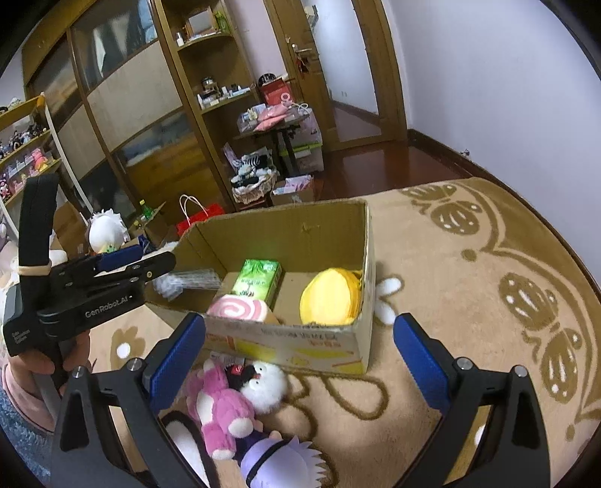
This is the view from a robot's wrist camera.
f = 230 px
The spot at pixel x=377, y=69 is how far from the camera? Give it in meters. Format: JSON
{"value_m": 1.379}
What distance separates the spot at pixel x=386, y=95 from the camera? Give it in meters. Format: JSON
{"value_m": 1.535}
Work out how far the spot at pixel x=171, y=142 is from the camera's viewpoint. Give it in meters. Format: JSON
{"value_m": 1.194}
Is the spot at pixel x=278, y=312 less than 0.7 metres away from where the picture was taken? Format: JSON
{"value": true}
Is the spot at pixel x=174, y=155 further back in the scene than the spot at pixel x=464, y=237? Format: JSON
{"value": true}
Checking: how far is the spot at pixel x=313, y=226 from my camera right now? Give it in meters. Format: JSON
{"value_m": 0.268}
